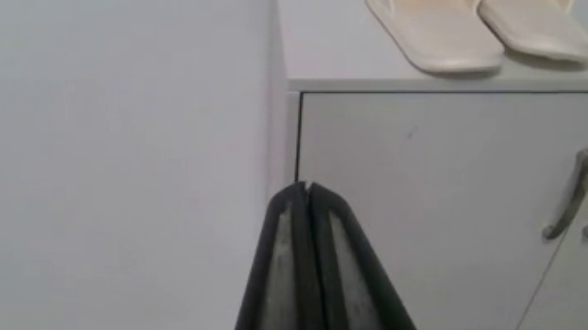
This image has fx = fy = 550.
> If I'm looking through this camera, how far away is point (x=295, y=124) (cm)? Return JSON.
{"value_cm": 43.8}
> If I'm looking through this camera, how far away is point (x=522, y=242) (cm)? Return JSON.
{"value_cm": 54.8}
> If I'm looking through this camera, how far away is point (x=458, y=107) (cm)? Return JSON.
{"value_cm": 45.1}
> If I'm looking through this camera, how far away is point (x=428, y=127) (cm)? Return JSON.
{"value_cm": 45.8}
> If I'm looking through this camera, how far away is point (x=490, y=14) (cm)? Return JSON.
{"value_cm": 50.2}
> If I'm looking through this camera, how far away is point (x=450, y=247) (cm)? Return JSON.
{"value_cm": 54.3}
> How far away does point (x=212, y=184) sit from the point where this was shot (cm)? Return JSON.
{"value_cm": 83.7}
